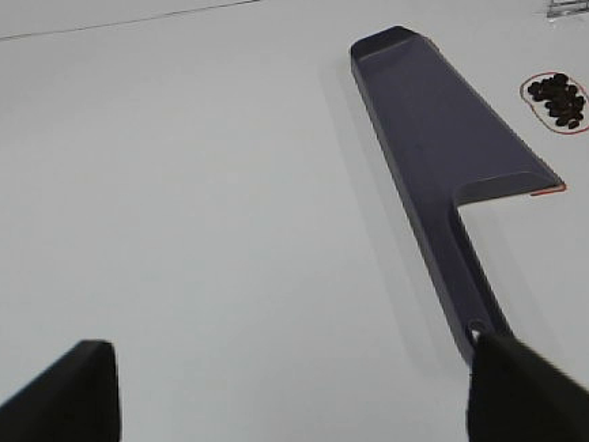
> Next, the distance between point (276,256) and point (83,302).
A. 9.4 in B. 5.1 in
B. 5.1 in
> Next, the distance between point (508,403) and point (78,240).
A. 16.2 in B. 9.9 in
A. 16.2 in
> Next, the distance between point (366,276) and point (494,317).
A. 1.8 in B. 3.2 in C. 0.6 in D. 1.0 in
B. 3.2 in
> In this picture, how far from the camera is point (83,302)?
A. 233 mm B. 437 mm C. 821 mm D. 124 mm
B. 437 mm
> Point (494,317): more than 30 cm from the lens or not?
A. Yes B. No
A. Yes
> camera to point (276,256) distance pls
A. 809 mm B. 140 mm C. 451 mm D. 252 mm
C. 451 mm
